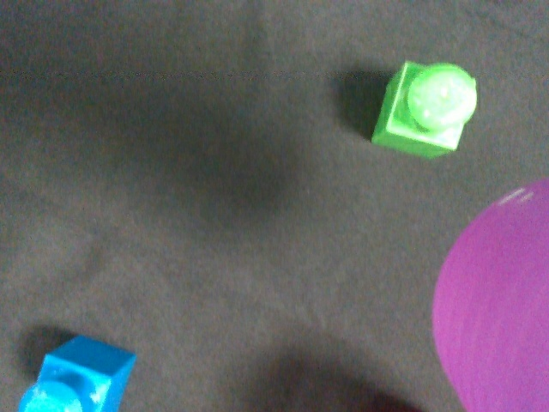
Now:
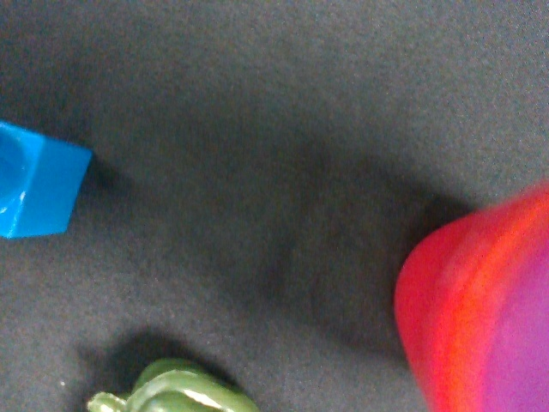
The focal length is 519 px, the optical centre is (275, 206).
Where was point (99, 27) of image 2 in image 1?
[143, 269]
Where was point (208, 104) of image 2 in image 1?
[218, 323]
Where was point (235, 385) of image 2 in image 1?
out of view
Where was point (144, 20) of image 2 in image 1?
[174, 264]
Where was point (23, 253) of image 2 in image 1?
out of view
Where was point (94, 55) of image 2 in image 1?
[139, 288]
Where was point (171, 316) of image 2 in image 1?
out of view
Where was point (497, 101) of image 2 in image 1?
[422, 326]
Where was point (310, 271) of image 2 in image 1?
out of view
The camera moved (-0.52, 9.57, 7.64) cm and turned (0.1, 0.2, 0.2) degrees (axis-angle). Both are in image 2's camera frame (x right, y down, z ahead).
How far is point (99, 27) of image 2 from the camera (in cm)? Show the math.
Match in image 1: (143, 269)
Lens distortion: small
Corrected for the turn = (143, 269) rotated by (-0.1, -0.2, -0.2) degrees = (141, 270)
Parallax in y = 270 − 27 = 243 px
Pixels from centre = 270 − 206 = 64 px
Depth = (focal length × move down − pixels from centre × move ahead) ÷ parallax = (519 × 9.57 − 64 × 7.64) ÷ 243 = (4966.83 − 488.96) ÷ 243 = 4477.87 ÷ 243 = 18.4 cm
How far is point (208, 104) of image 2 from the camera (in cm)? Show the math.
Match in image 1: (218, 323)
Lens distortion: small
Corrected for the turn = (218, 323) rotated by (-0.1, -0.2, -0.2) degrees = (217, 324)
Parallax in y = 324 − 104 = 220 px
Pixels from centre = 324 − 206 = 118 px
Depth = (focal length × move down − pixels from centre × move ahead) ÷ parallax = (519 × 9.57 − 118 × 7.64) ÷ 220 = (4966.83 − 901.52) ÷ 220 = 4065.31 ÷ 220 = 18.5 cm
